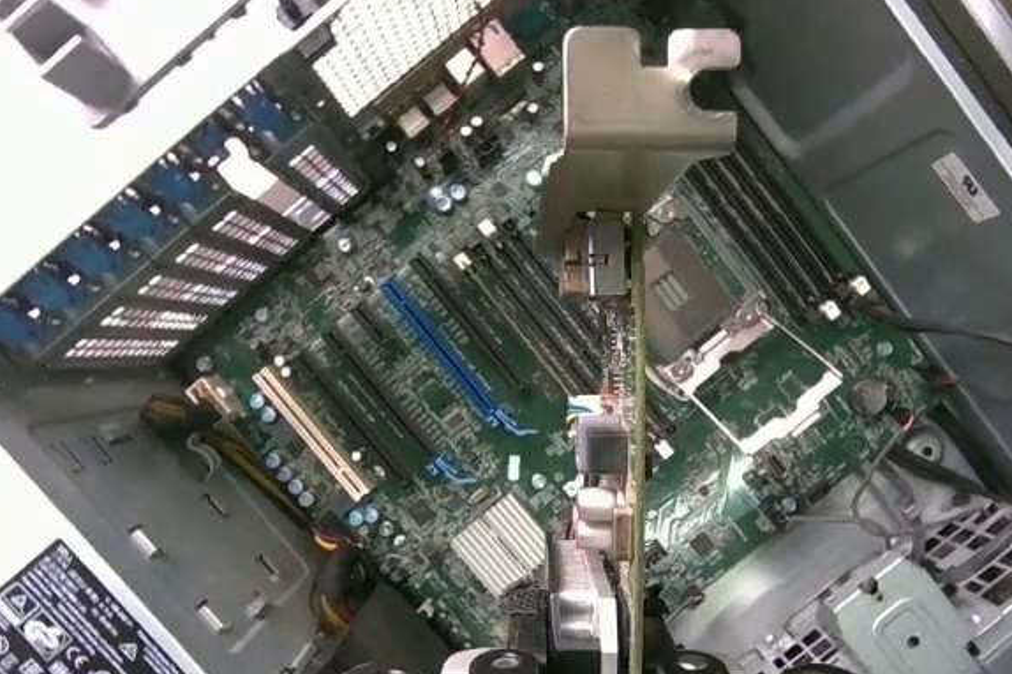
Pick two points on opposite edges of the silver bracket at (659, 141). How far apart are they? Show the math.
Physical span ≈ 2.4 cm
Edges: (562, 138), (733, 144)
Span in pixels = √((733 - 562)² + (144 - 138)²) = 171 px
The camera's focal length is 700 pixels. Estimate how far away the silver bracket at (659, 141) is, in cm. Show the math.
Distance from the camera = focal length · physical span / span in pixels = 700 · 2.4 / 171 = 9.8 cm
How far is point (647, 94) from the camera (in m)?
0.097
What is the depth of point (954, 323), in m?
0.342
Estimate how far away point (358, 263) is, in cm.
37.3
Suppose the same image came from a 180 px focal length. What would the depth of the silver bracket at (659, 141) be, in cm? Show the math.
Distance from the camera = focal length · physical span / span in pixels = 180 · 2.4 / 171 = 2.5 cm
